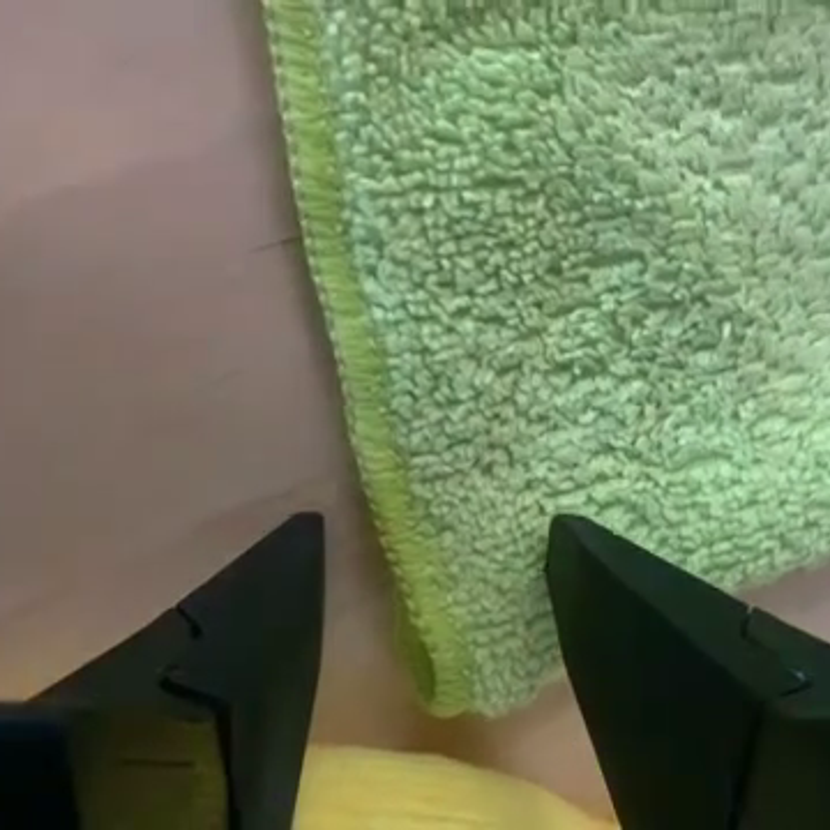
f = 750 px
**To get the tool pointing straight at the lime green towel at 708,227, which way do I go and by how much? A rough figure will do. Reply in plain English.**
Translate 1 in to the right and 2 in up.

**Tell me the distance between the camera and the lime green towel at 708,227. A rough figure will do. Reply in plain English.**
It's 4 in away.

**Would the gripper have to move left or right to meet the yellow cloth at 370,791? Reply in plain English.**
Looks like left.

**Looking at this wrist-camera photo, should the end effector go up or down to be pointed right at the yellow cloth at 370,791? Reply in plain English.**
Down, in its own frame.

